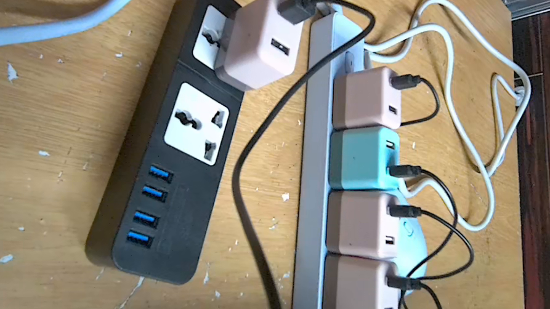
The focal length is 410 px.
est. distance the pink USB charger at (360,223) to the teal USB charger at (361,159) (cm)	4.1
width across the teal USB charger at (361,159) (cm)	4.7
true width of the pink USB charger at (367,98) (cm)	4.8
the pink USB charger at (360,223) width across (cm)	4.8
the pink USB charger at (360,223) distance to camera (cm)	27.8
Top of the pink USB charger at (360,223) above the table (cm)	7.3
